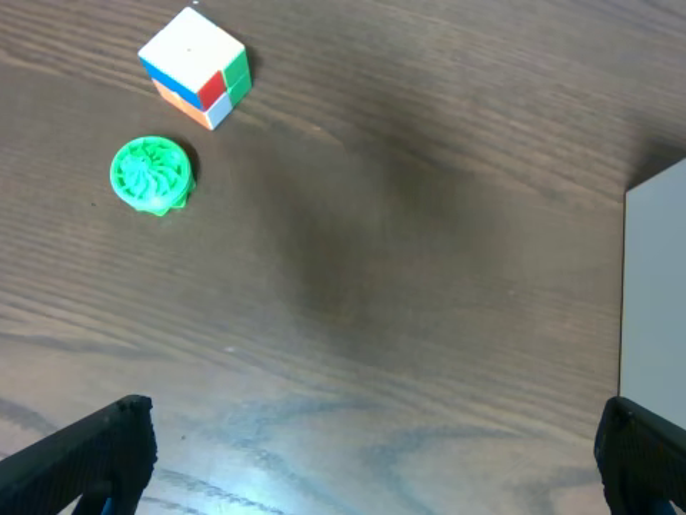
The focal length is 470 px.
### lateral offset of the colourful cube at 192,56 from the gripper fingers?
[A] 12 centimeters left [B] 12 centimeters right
[A]

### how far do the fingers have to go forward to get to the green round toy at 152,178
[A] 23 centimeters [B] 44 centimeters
[A]

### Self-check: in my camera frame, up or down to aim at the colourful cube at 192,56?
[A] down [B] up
[B]

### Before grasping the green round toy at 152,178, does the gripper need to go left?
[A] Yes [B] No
[A]

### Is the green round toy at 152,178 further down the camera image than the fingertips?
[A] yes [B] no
[B]

